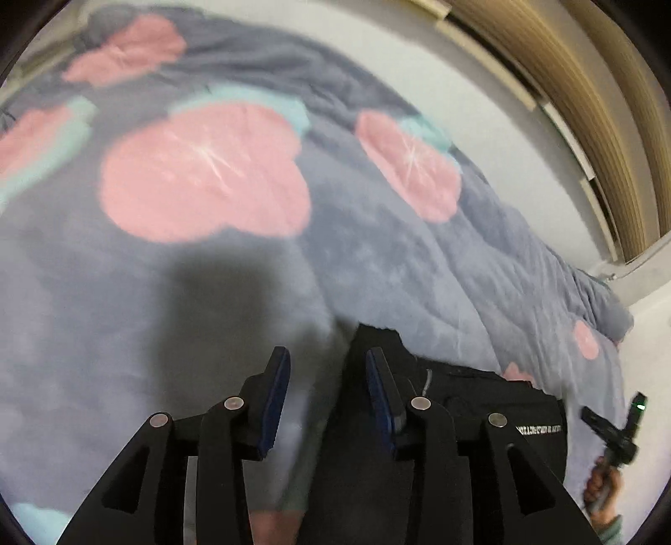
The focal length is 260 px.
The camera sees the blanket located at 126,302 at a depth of 7 in.
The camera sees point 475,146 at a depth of 19 in.
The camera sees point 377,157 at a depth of 16 in.
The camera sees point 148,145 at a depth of 9 in.
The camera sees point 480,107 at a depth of 16 in.
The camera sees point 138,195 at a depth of 8 in.
